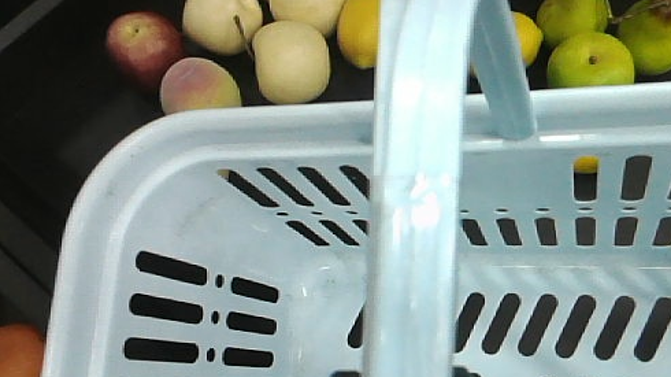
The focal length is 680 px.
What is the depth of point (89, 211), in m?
0.244
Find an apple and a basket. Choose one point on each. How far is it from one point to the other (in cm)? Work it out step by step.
Apple: pixel (143, 41), depth ≈ 66.3 cm
Basket: pixel (648, 311), depth ≈ 32.7 cm
Gap across the image ≈ 43.5 cm
Depth gap = 66.3 - 32.7 = 33.6 cm
Straight-line distance = √(gap across the image² + depth gap²) = √(43.5² + 33.6²) = 55.0 cm
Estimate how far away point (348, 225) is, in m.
0.324
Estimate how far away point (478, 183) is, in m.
0.248
